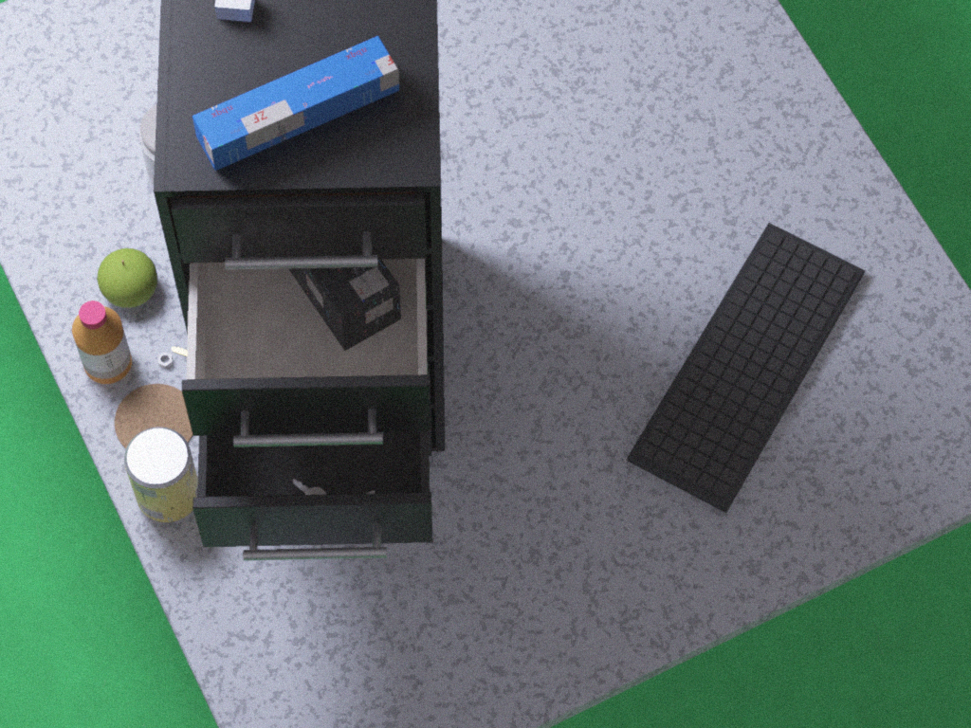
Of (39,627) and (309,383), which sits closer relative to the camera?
(309,383)

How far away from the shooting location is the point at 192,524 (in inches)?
105.70

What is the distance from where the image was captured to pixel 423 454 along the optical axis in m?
2.354

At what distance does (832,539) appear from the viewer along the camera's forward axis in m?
2.684

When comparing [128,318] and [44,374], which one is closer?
[128,318]

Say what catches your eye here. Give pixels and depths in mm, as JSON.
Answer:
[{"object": "keyboard", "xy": [745, 367], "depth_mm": 2761}, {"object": "coaster", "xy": [152, 412], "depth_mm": 2740}]

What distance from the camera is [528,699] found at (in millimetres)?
2600

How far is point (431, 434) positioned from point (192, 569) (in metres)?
0.315

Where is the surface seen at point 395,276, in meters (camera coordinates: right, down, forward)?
(-0.091, -0.089, 2.400)

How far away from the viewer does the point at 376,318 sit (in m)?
2.341

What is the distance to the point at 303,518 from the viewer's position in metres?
2.338

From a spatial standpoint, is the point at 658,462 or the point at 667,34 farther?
the point at 667,34

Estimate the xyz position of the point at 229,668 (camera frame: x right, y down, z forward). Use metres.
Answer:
(-0.285, 0.338, 2.612)

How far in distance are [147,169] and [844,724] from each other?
1224mm

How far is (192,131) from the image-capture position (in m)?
2.193

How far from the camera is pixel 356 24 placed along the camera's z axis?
7.368ft

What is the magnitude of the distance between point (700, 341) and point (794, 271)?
14.9cm

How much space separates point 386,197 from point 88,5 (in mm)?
956
